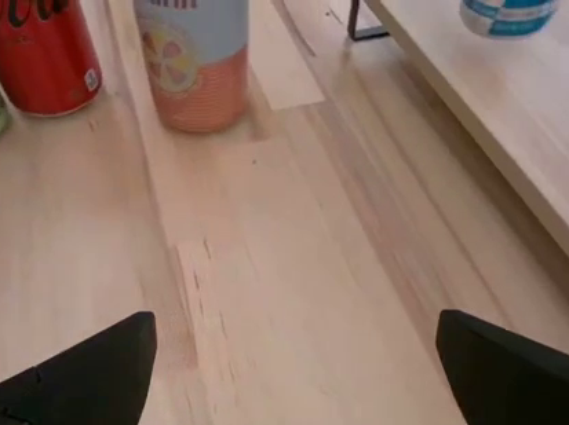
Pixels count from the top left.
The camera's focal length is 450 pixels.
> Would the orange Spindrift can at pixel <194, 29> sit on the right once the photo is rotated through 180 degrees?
Yes.
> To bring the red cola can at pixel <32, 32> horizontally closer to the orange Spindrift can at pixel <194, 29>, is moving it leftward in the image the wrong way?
Yes.
